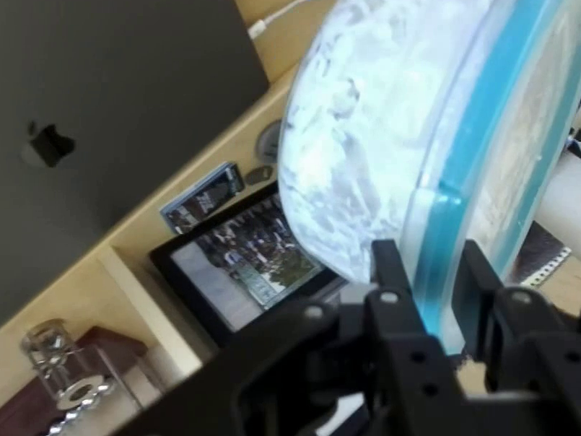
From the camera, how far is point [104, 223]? 494 millimeters
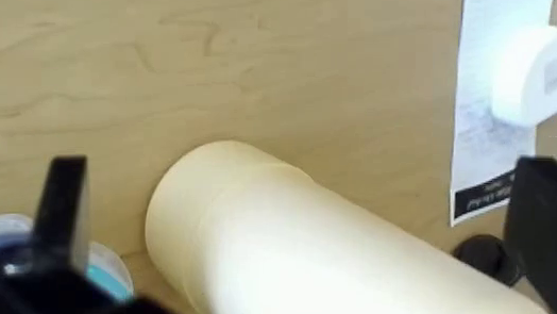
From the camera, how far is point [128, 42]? 395 millimeters
